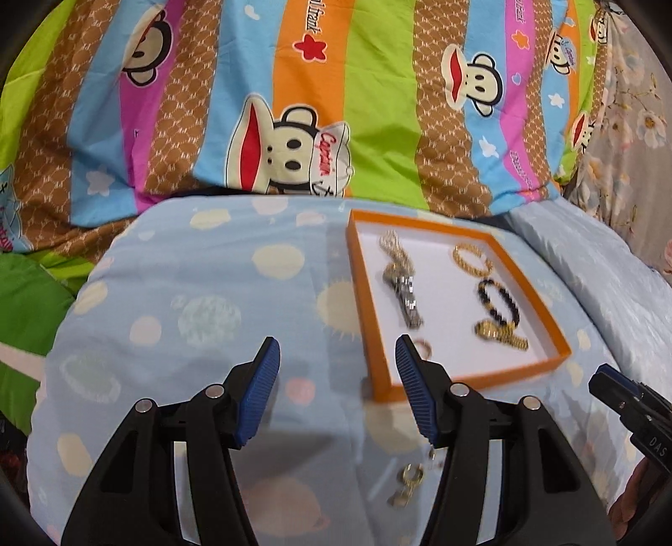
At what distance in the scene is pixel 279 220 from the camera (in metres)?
0.292

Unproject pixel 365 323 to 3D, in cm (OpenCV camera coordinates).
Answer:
(2.3, 3.9, 19.5)

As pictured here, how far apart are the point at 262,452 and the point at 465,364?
6.46 inches

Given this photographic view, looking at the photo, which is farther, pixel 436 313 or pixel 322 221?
pixel 322 221

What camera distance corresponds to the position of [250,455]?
0.115 meters

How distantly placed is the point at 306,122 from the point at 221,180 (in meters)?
0.170

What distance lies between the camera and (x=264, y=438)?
0.409 ft

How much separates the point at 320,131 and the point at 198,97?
9.52 inches

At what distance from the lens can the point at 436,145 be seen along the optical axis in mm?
432

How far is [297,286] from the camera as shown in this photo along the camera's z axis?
0.222 m

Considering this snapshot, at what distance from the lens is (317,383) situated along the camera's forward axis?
0.523ft

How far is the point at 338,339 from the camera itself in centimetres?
18.9

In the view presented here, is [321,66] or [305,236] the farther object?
[321,66]

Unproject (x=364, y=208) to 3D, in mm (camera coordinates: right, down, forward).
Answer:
(39, -87, 343)

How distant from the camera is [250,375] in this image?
3.37 inches

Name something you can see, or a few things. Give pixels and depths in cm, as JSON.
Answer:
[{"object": "tray", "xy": [448, 353], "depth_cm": 19.1}]

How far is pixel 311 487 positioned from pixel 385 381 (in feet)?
0.254

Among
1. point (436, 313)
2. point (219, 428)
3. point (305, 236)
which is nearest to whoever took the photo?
point (219, 428)
